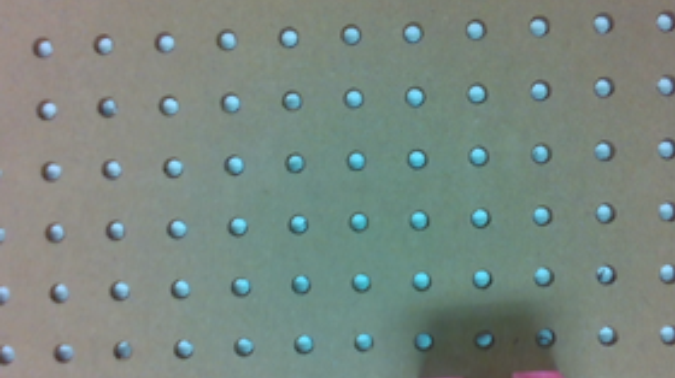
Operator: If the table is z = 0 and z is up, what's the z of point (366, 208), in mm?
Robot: It's 0 mm up.
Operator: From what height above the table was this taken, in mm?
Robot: The camera is at 306 mm.
